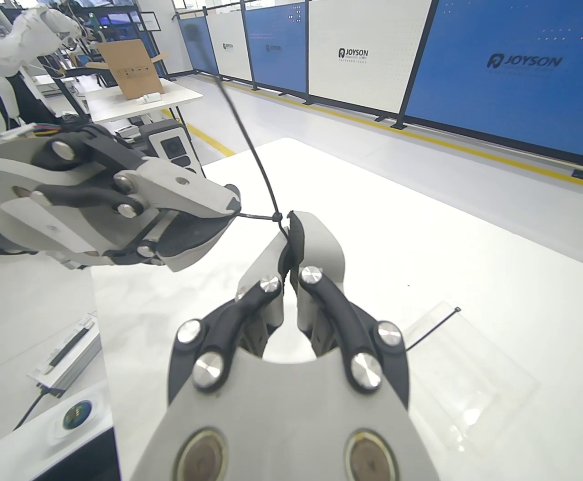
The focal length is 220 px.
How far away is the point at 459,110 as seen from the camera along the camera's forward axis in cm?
180.2

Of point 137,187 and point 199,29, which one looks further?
point 199,29

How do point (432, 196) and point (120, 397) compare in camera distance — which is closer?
point (120, 397)

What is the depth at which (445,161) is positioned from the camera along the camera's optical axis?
169.6 centimetres

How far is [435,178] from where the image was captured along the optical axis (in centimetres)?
155.0

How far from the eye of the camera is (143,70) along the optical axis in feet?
3.878

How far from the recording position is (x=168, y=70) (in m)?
4.118

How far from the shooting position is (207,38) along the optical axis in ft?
12.037

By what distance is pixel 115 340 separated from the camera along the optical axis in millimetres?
257

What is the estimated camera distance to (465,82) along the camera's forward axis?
167.6 cm

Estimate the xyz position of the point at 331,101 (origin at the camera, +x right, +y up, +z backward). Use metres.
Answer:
(0.481, 1.663, -2.618)

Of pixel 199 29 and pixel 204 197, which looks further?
pixel 199 29

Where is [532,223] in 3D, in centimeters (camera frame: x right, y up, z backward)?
(141.4, 4.2, -121.2)

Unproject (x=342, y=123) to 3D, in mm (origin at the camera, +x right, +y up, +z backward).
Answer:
(546, 1213, -2301)

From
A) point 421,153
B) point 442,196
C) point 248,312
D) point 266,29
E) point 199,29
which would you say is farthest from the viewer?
point 199,29

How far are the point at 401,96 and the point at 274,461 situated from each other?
8.781 feet

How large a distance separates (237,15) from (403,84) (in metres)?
2.733

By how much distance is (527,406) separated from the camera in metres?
0.200

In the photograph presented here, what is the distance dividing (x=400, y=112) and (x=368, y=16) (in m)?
0.914

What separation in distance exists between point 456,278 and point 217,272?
36.0 centimetres

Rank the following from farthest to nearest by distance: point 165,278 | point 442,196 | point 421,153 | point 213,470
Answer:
point 421,153
point 442,196
point 165,278
point 213,470

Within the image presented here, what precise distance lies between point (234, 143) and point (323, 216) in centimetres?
198.4

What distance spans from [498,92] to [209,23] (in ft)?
14.222
